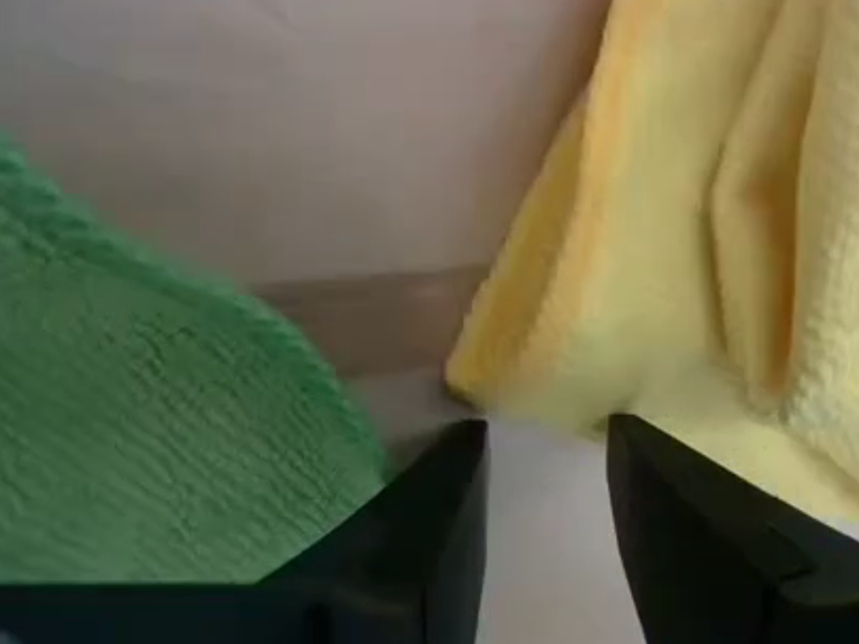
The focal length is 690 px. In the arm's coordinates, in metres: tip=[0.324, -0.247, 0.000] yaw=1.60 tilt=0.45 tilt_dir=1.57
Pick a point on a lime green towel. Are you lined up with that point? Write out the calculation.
Lime green towel: pixel (73, 419)
Where the gripper would land: (528, 435)
Offset right in the image ≈ -0.062 m
Offset up in the image ≈ 0.019 m
Image right, in the arm's axes = (cos(yaw), sin(yaw)) = (cos(1.60), sin(1.60)) = (-0.029, 1.000)
Image up, in the arm's axes = (-sin(yaw), cos(yaw)) = (-1.000, -0.029)
Move = offset right × image right + offset up × image up = -0.062 × (-0.029, 1.000) + 0.019 × (-1.000, -0.029) = (-0.017, -0.063) m
Target = tip + move = (0.324, -0.247) + (-0.017, -0.063) = (0.307, -0.310) m
Length of the move = √((-0.017)² + (-0.063)²) = 0.065 m
Lined up (within 0.02 m)? 0.065 ≥ 0.02, so no
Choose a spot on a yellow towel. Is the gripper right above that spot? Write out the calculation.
Yellow towel: pixel (828, 247)
Where the gripper would land: (528, 435)
Offset right in the image ≈ 0.040 m
Offset up in the image ≈ 0.032 m
Image right, in the arm's axes = (cos(yaw), sin(yaw)) = (cos(1.60), sin(1.60)) = (-0.029, 1.000)
Image up, in the arm's axes = (-sin(yaw), cos(yaw)) = (-1.000, -0.029)
Move = offset right × image right + offset up × image up = 0.040 × (-0.029, 1.000) + 0.032 × (-1.000, -0.029) = (-0.033, 0.039) m
Target = tip + move = (0.324, -0.247) + (-0.033, 0.039) = (0.291, -0.208) m
Length of the move = √((-0.033)² + 0.039²) = 0.051 m
Lined up (within 0.02 m)? 0.051 ≥ 0.02, so no
